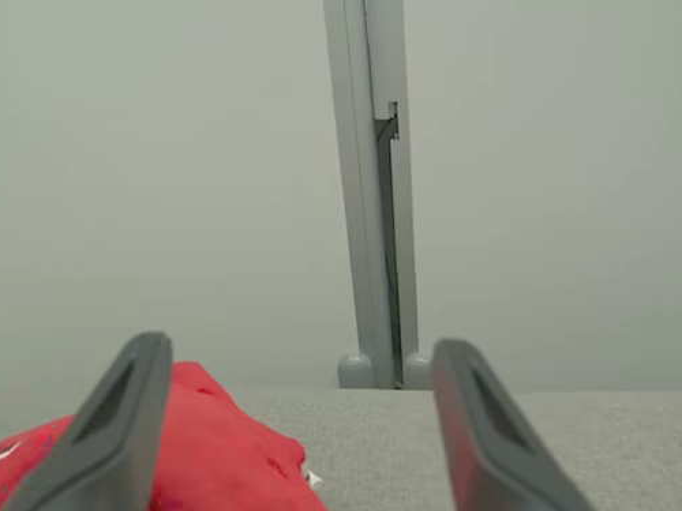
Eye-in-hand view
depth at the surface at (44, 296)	74.8 centimetres
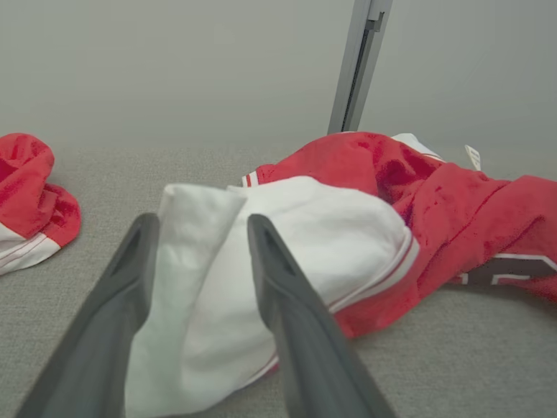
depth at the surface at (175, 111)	69.3 centimetres
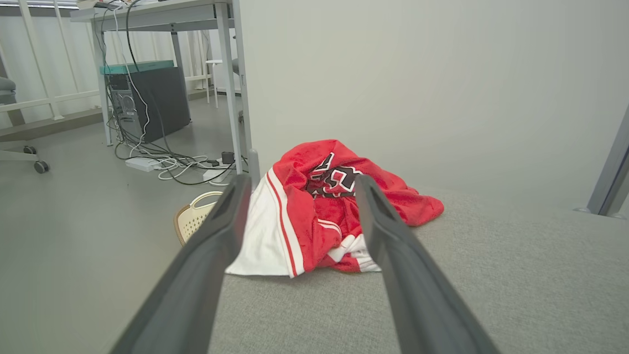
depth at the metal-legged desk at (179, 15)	102.3 centimetres
